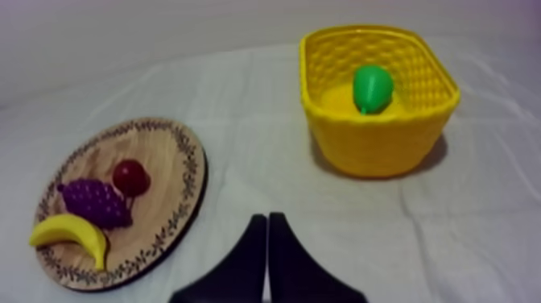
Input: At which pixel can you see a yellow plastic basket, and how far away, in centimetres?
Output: 379,149, 32.2 cm
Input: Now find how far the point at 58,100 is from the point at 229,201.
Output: 64.0 cm
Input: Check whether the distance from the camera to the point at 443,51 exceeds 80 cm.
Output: No
